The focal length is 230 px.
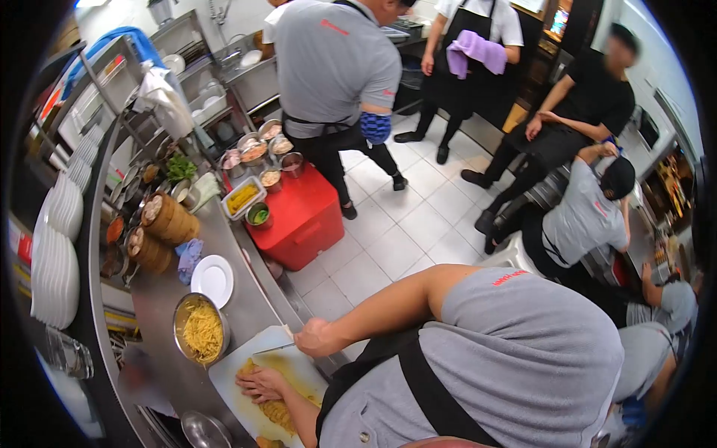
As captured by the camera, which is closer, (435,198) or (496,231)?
(496,231)

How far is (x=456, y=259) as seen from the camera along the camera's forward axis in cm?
150.5

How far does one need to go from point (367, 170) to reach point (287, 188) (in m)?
0.772

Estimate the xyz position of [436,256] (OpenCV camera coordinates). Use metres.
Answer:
(0.528, 0.302, 1.535)

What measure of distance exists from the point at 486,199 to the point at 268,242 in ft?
5.394

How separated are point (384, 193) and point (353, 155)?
541 mm

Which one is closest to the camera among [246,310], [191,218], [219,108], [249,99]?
[246,310]

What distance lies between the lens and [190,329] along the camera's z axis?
494 millimetres

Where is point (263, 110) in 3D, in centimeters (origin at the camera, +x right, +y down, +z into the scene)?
(-94.6, -99.2, 190.0)

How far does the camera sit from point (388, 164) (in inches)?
58.78

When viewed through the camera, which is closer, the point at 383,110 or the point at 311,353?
the point at 311,353

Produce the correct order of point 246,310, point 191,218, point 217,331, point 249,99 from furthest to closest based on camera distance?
point 249,99 > point 191,218 > point 246,310 > point 217,331

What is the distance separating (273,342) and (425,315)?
470 mm

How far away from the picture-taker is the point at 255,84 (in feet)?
5.585

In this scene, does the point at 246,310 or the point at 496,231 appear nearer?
the point at 246,310

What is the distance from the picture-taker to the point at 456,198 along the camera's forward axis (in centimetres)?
170.6

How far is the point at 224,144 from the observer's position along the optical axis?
2006mm

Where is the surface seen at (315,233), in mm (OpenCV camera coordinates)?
(-247, 106, 1209)

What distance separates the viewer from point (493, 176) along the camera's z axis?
160.1 cm

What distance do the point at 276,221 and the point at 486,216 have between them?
1198mm

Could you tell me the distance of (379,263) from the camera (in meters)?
1.527

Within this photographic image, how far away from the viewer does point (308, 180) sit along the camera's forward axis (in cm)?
119.9

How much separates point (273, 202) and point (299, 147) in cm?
32.3
